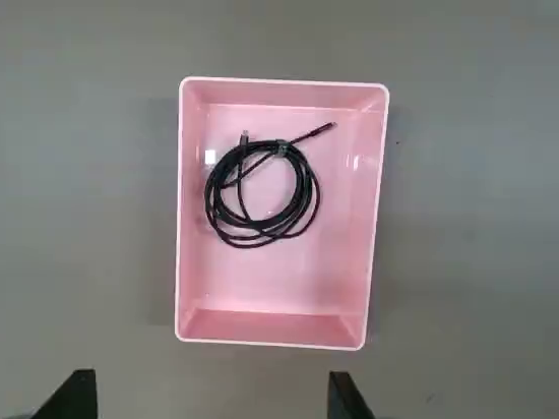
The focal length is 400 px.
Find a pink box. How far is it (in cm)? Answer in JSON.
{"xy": [269, 328], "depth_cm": 54.7}
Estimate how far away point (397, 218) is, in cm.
56.8
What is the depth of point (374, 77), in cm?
53.7
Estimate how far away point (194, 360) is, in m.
0.62
